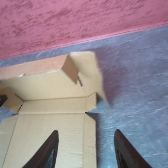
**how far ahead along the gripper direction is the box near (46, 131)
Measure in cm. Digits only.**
14.2

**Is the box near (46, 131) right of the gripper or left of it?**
left

